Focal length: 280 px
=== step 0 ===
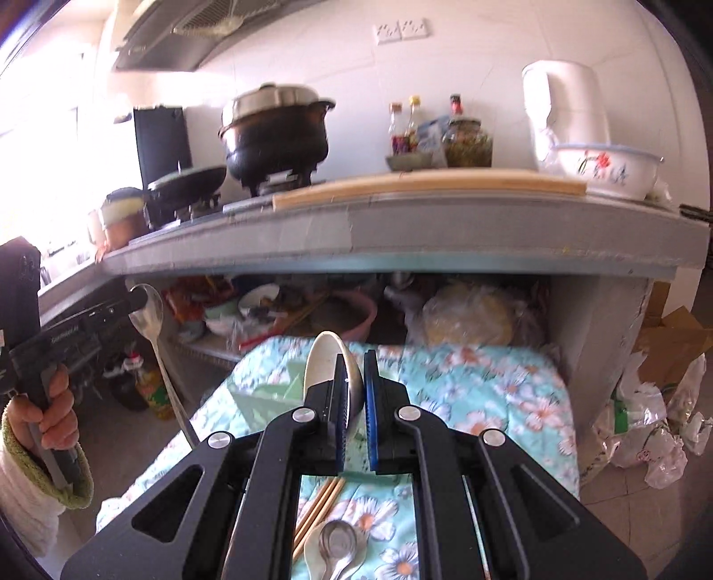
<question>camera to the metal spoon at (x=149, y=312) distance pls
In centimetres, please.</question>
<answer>19.5</answer>
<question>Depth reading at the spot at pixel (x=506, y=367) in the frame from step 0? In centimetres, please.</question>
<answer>39.4</answer>
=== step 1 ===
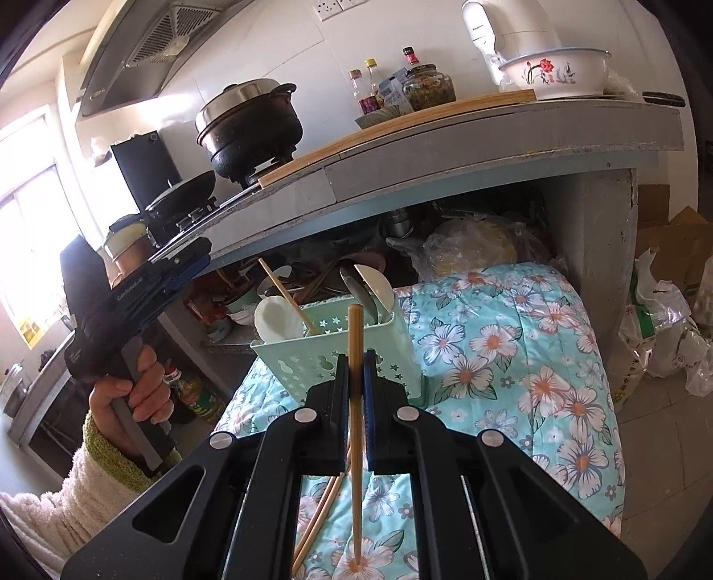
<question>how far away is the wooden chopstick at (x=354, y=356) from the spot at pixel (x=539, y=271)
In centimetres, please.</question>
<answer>43.5</answer>
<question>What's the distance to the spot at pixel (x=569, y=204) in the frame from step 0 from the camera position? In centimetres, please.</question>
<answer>23.5</answer>
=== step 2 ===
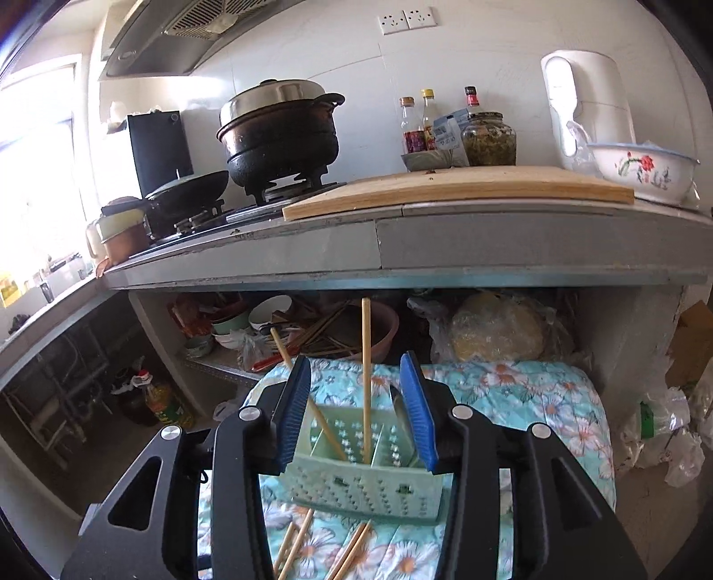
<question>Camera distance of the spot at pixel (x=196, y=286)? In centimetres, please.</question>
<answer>50.9</answer>
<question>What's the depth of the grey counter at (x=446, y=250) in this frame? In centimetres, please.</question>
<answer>27.4</answer>
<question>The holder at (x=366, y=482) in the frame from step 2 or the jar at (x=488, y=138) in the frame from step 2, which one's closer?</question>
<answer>holder</answer>
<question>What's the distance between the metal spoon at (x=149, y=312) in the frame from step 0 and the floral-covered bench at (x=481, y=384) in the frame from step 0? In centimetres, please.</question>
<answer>43.9</answer>
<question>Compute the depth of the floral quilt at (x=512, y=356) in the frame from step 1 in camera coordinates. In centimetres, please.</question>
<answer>29.8</answer>
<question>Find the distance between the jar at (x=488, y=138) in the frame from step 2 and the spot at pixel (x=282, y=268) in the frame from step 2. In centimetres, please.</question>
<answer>48.2</answer>
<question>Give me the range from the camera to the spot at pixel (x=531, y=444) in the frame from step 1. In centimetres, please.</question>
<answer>20.0</answer>
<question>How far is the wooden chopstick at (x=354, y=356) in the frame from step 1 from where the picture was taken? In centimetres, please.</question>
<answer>11.5</answer>
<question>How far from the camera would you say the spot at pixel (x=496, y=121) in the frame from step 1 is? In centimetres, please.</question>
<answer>25.3</answer>
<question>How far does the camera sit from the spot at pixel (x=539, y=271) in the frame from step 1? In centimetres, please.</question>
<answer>39.7</answer>
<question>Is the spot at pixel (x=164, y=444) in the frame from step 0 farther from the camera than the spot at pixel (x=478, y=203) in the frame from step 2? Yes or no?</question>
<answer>Yes.</answer>
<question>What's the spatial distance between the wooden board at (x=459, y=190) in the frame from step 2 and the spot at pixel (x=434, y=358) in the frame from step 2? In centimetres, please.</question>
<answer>42.9</answer>
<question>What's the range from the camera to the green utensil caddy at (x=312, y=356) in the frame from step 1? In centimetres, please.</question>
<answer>30.2</answer>
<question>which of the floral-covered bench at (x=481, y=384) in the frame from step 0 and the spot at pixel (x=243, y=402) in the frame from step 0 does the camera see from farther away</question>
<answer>floral-covered bench at (x=481, y=384) in the frame from step 0</answer>
